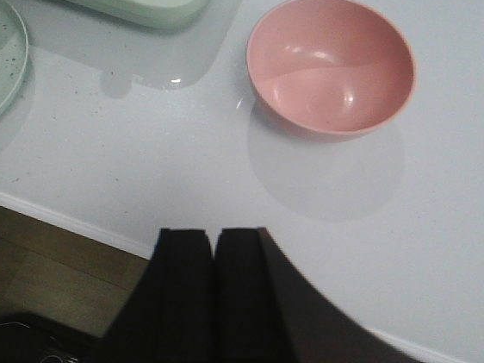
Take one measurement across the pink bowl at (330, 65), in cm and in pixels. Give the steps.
True span ≈ 13.2 cm
Edge pixels: (258, 22), (400, 108)
Apparent span = √((400 − 258)² + (108 − 22)²) = 166 px
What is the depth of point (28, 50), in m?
0.406
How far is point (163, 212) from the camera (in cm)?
34.5
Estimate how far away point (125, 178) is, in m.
0.356
